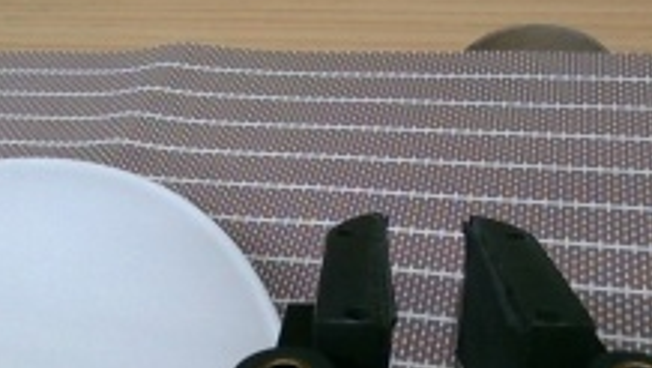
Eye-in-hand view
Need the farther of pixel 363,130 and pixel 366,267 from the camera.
Pixel 363,130 is the more distant one.
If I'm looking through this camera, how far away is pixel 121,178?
Roughly 7.0 in from the viewpoint.
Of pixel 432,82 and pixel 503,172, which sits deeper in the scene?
Pixel 432,82.
